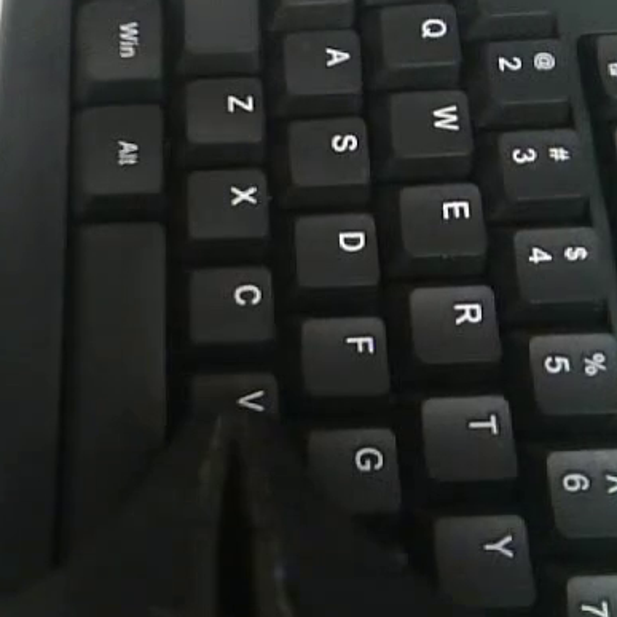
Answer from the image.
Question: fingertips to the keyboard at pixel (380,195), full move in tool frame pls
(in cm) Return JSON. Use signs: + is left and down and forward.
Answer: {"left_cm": -2.8, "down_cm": -4.0, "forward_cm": 4.1}

